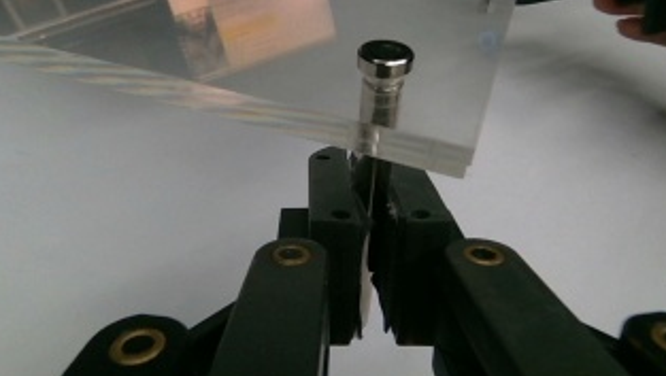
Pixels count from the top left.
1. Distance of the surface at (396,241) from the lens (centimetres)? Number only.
7.9
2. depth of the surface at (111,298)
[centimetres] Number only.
13.8
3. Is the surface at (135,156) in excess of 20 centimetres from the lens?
nope
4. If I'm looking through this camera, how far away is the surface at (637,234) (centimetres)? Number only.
21.9
